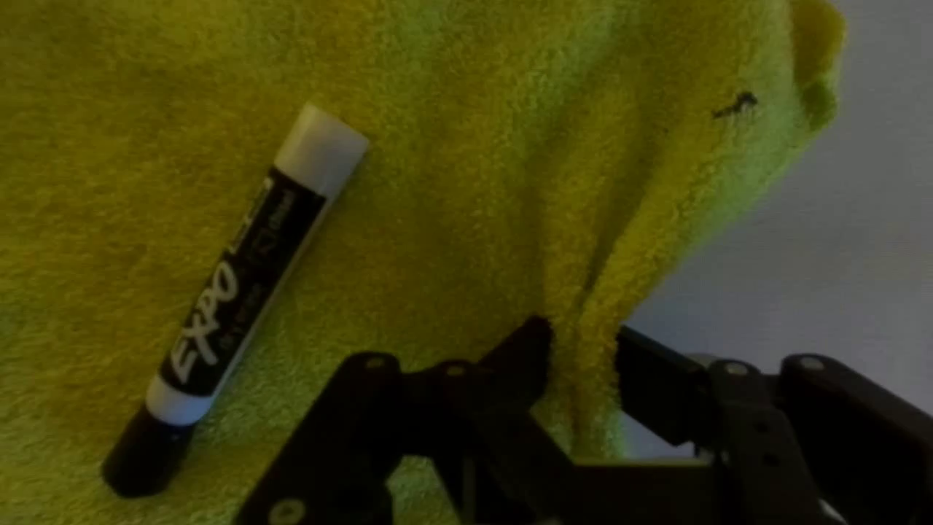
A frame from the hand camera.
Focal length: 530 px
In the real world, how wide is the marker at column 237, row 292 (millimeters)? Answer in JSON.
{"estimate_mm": 17}
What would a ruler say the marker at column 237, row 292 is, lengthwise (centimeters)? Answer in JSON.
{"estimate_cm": 12.3}
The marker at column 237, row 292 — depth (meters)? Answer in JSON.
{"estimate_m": 0.144}
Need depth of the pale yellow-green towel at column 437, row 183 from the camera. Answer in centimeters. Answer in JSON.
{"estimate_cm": 15.1}
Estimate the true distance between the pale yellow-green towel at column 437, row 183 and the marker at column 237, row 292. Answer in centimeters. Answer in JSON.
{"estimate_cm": 6.2}
